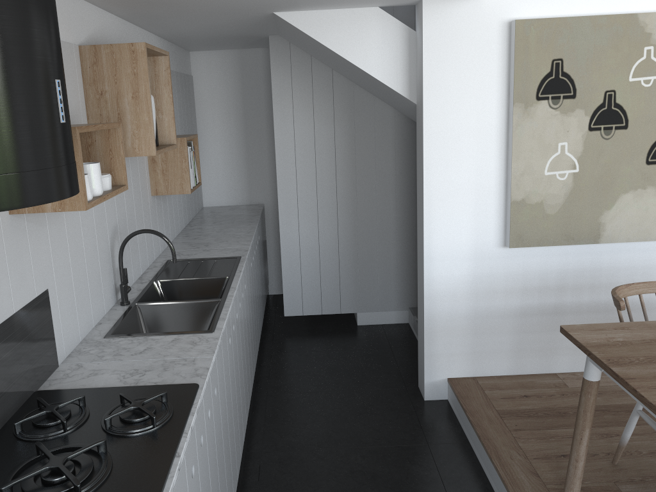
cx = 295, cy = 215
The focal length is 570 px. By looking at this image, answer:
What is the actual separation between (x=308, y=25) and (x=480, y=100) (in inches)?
40.5

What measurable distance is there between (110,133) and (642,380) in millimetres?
2006

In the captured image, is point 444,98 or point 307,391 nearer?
point 444,98

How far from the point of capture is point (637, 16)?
9.58ft

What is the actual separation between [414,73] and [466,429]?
77.4 inches

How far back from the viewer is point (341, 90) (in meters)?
4.23

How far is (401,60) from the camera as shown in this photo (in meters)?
3.18

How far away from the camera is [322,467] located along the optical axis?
111 inches

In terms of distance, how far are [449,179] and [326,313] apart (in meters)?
1.84

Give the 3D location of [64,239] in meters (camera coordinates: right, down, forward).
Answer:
(-0.89, 0.09, 2.18)

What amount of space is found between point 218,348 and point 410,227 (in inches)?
101

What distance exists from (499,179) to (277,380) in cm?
190

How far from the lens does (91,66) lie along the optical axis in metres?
2.43

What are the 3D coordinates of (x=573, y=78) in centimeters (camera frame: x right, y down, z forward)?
(146, -72, 298)

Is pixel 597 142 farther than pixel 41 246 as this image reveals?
Yes

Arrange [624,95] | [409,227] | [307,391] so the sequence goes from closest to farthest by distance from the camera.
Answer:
[624,95]
[307,391]
[409,227]

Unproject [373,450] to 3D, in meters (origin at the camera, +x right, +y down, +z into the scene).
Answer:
(0.41, 1.22, 2.95)

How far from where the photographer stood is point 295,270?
177 inches

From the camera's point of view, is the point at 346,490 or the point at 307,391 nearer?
the point at 346,490

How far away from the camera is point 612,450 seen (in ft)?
8.61

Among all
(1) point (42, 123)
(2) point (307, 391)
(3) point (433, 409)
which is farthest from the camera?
(2) point (307, 391)

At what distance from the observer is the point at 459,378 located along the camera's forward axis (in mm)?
3358

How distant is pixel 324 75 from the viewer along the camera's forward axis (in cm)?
421
